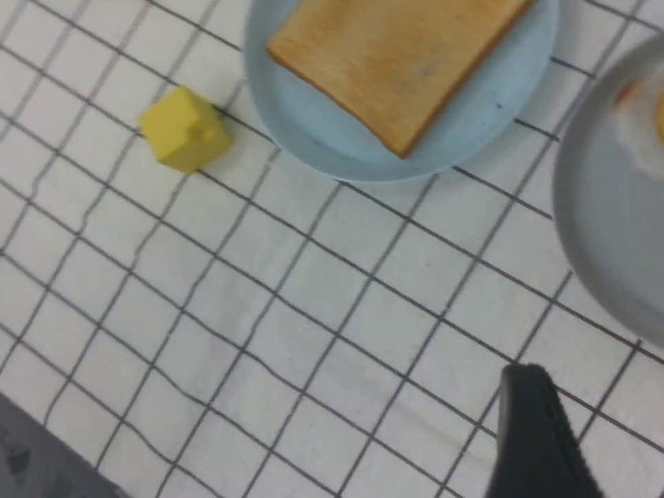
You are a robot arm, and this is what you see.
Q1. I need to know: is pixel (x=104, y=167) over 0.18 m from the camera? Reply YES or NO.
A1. YES

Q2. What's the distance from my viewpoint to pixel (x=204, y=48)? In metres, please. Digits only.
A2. 0.429

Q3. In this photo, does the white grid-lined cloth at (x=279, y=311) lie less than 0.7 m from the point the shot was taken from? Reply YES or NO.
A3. YES

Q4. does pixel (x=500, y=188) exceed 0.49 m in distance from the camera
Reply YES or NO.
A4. NO

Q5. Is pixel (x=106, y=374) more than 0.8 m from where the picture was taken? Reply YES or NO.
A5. NO

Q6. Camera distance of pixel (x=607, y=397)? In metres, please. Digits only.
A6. 0.318

